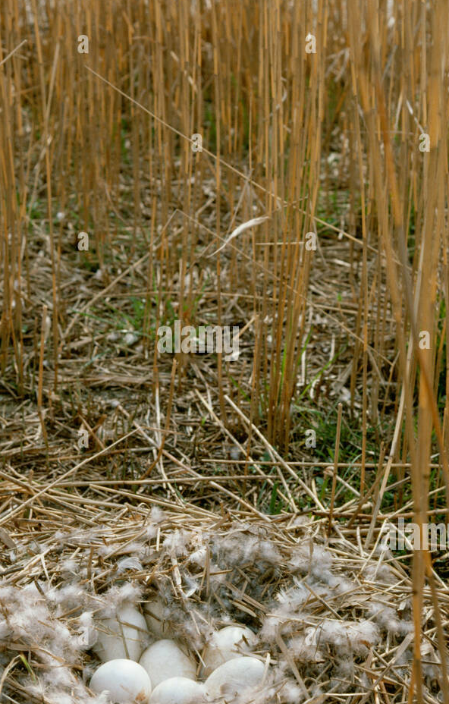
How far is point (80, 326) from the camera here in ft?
7.22

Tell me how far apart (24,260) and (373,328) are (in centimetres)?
96

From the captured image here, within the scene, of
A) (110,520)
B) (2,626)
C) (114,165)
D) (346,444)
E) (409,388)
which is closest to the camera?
(409,388)

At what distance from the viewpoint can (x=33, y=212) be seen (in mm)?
2663

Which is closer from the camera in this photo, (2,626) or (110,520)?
(2,626)

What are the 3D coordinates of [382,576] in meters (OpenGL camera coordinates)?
(0.25, -0.35, -1.41)

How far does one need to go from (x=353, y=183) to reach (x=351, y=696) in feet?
5.01

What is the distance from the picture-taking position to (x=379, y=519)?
5.17 feet

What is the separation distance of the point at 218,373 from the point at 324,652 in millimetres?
694

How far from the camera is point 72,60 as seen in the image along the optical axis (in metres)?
2.13

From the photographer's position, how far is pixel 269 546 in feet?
4.58

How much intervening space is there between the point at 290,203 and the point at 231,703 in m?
0.88

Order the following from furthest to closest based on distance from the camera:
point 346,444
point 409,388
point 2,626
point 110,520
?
point 346,444
point 110,520
point 2,626
point 409,388

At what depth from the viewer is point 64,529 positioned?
150 cm

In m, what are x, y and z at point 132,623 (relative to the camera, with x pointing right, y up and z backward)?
(-0.14, -0.40, -1.32)

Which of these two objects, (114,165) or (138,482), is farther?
(114,165)

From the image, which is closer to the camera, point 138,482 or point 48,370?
point 138,482

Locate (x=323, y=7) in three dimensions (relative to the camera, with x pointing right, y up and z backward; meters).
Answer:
(0.18, 0.62, -1.64)

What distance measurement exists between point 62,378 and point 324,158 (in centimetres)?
125

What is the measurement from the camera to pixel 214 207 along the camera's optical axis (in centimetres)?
269

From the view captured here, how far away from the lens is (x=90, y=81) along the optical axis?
2.23 m

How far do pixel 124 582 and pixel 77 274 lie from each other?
1.21m

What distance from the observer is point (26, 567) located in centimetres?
137
